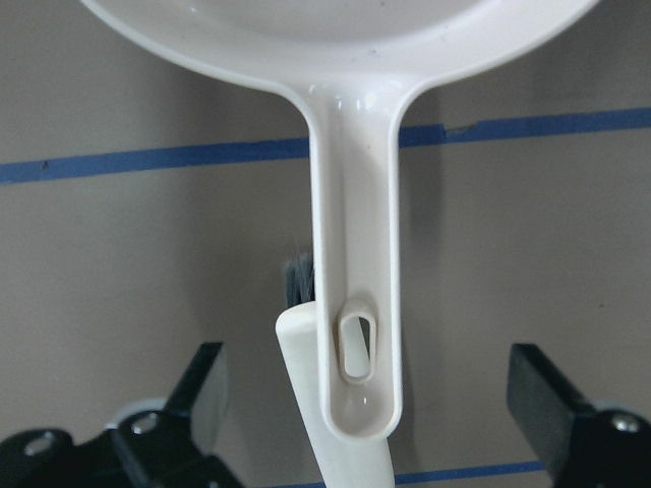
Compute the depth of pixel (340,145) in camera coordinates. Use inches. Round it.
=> about 7 inches
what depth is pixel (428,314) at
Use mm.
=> about 258 millimeters
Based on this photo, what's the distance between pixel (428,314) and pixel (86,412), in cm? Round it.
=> about 20 centimeters
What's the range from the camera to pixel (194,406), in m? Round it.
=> about 0.10 meters
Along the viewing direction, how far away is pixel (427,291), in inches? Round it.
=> about 10 inches
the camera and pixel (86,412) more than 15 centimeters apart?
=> yes
